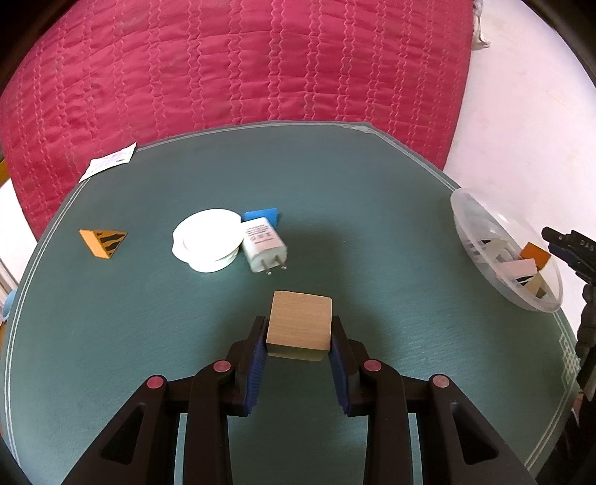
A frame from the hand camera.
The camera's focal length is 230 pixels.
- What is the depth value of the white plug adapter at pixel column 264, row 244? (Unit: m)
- About 0.178 m
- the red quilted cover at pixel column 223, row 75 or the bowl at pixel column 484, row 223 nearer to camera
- The bowl
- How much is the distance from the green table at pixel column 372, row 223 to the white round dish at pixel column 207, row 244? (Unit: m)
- About 0.170 m
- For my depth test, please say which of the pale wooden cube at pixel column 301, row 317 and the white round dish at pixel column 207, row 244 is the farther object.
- The white round dish
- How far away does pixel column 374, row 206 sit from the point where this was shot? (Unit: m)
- About 0.265 m
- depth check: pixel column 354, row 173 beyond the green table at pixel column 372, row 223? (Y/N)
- Y
